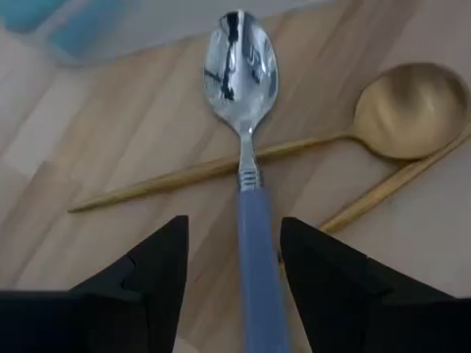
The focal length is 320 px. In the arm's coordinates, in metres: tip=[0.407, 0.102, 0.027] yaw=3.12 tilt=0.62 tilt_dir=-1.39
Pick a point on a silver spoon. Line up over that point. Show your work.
Silver spoon: pixel (240, 62)
Going straight down, the gripper lands at: (243, 239)
Gap right in the picture ≈ 0.001 m
Gap up in the picture ≈ 0.078 m
Picture right, in the arm's axes = (cos(yaw), sin(yaw)) = (cos(3.12), sin(3.12)) = (-1.000, 0.022)
Picture up, in the arm's axes = (-sin(yaw), cos(yaw)) = (-0.022, -1.000)
Move = gap right × picture right + gap up × picture up = 0.001 × (-1.000, 0.022) + 0.078 × (-0.022, -1.000) = (-0.003, -0.078) m
Target = tip + move = (0.407, 0.102) + (-0.003, -0.078) = (0.404, 0.024) m
Length of the move = √((-0.003)² + (-0.078)²) = 0.078 m
Lined up before moving (within 0.02 m)? 0.078 ≥ 0.02, so no
